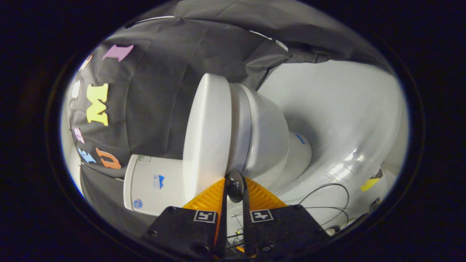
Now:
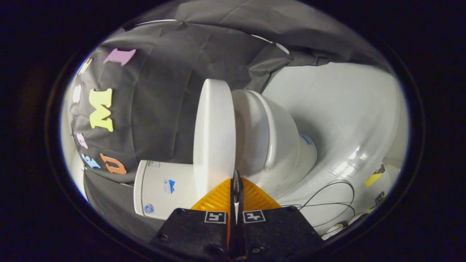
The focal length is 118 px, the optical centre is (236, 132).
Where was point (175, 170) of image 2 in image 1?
[165, 165]
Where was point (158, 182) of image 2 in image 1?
[147, 177]
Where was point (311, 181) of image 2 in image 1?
[304, 183]
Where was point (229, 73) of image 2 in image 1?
[225, 68]
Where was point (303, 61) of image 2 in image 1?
[301, 58]
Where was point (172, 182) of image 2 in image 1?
[161, 177]
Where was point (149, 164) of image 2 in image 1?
[140, 159]
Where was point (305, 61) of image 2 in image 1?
[304, 58]
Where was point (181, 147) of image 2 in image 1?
[175, 142]
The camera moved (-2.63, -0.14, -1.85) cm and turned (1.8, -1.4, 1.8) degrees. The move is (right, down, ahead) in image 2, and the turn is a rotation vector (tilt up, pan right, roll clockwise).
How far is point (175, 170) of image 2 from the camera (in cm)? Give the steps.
In image 1: (165, 165)
Lens distortion: too large to triangulate
Depth by eye ~ 50.8 cm
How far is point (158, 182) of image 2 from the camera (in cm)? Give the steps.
In image 1: (147, 177)
Lens distortion: too large to triangulate
Depth by eye ~ 39.2 cm
